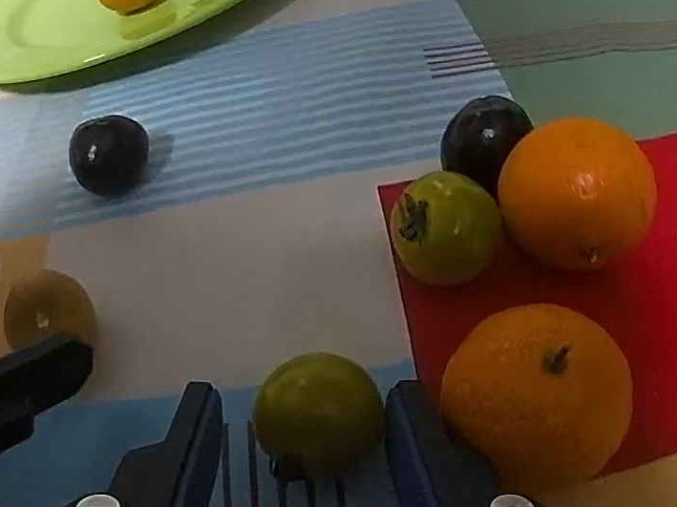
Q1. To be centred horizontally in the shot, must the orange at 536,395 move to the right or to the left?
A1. left

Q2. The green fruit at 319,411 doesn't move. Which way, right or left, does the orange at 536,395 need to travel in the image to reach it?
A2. left

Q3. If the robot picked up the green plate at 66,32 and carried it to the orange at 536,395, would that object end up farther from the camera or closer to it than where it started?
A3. closer

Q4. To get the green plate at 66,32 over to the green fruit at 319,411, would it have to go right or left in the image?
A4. right

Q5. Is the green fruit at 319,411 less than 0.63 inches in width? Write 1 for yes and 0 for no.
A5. 0

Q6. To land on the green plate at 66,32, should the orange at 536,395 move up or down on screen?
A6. up

